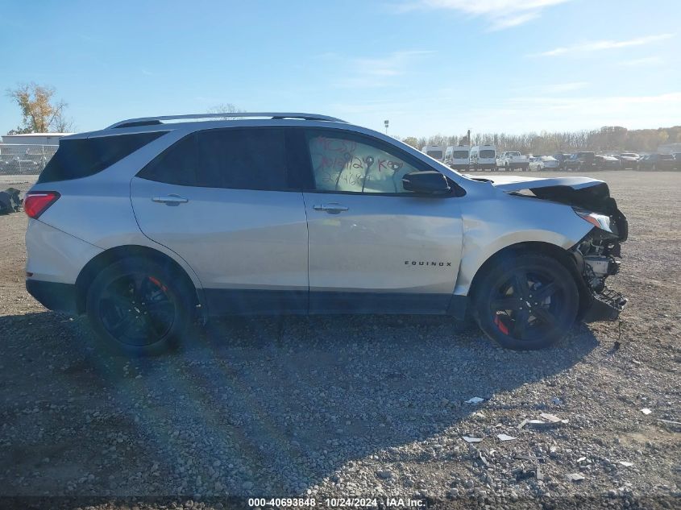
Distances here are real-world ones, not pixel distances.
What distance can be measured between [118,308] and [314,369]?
1786 millimetres

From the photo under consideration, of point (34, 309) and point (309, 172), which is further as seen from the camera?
point (34, 309)

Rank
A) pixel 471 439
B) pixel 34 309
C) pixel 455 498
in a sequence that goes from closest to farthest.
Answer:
1. pixel 455 498
2. pixel 471 439
3. pixel 34 309

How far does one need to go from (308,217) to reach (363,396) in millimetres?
1536

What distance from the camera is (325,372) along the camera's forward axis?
4.55 meters

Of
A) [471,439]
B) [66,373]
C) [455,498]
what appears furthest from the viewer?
[66,373]

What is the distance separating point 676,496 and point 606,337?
2.52 meters

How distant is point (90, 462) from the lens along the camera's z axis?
10.7 feet

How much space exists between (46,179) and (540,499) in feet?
14.8

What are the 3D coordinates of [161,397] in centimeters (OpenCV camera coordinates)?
(-133, 106, 413)

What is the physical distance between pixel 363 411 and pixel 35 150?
3075 centimetres

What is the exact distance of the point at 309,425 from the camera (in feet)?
12.3

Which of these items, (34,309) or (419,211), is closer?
(419,211)

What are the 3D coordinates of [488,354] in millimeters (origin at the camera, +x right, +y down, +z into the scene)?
(1312, 877, 4914)

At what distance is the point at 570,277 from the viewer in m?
4.89

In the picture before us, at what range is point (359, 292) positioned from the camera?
4836 mm

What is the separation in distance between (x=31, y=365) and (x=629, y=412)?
15.4 ft

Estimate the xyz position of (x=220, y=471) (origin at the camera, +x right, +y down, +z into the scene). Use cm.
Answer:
(-69, 124, 318)

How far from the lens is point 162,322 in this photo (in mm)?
4824

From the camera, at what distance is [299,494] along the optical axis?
2.99 m

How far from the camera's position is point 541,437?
11.7 ft

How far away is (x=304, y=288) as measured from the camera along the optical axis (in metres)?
4.81

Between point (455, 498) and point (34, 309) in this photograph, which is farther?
point (34, 309)
